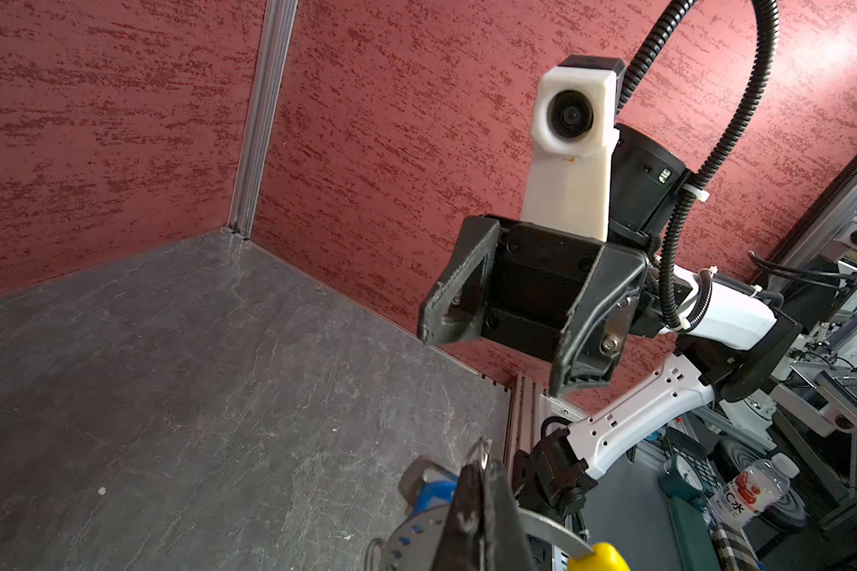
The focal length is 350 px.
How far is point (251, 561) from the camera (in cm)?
36.1
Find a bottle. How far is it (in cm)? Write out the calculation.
Position in the image: (760, 484)
Endpoints: (717, 518), (792, 461)
Apparent size = sqrt((792 - 717)^2 + (518 - 461)^2) = 94 px
True size: about 17.9 cm
Depth = focal length * true size / apparent size = 350 * 17.9 / 94 = 66.6 cm
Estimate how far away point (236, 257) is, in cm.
69.7
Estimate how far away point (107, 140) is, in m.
0.486
